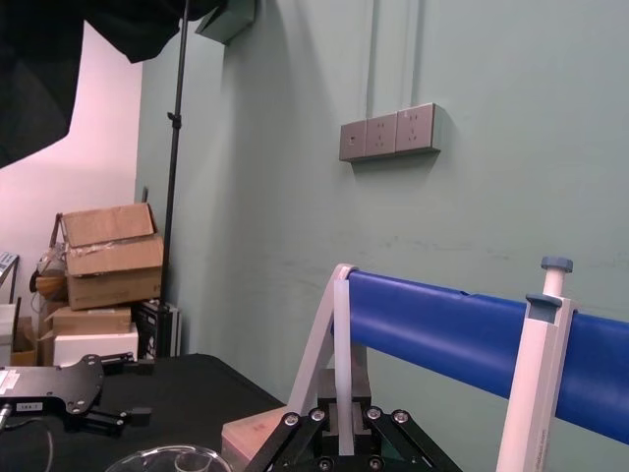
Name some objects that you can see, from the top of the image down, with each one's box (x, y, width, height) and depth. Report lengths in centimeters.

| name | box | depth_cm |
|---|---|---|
| black softbox | [0, 0, 226, 167] | 111.9 |
| wall power socket | [339, 103, 105, 59] | 75.6 |
| brown cardboard box | [61, 204, 102, 106] | 167.7 |
| blue plastic roll | [349, 270, 280, 174] | 29.3 |
| white box | [0, 305, 16, 61] | 127.9 |
| brown cardboard box | [47, 307, 84, 29] | 163.4 |
| brown cardboard box | [10, 318, 26, 49] | 198.9 |
| white box | [53, 324, 86, 43] | 152.1 |

